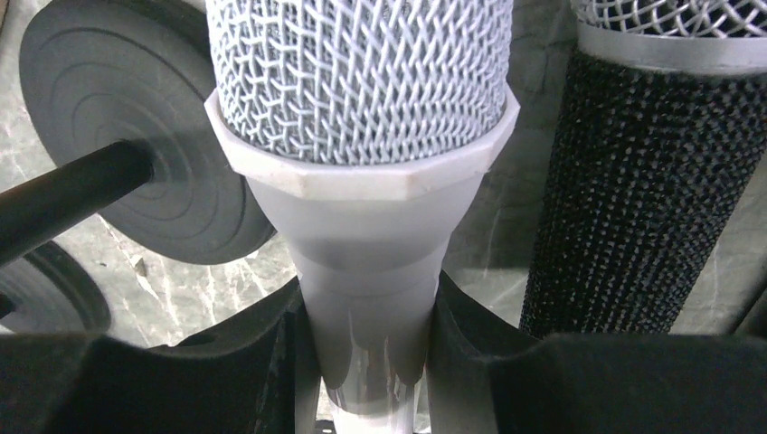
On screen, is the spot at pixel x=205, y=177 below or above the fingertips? Above.
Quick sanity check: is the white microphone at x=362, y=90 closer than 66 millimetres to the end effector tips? No.
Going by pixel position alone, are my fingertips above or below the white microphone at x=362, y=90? Below.
